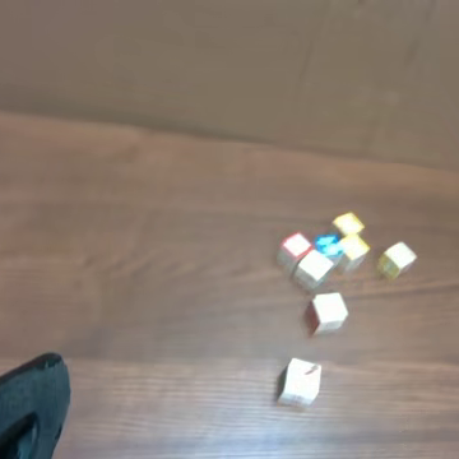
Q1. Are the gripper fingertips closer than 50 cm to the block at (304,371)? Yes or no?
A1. yes

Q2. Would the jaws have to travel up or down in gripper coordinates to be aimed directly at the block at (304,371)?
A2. down

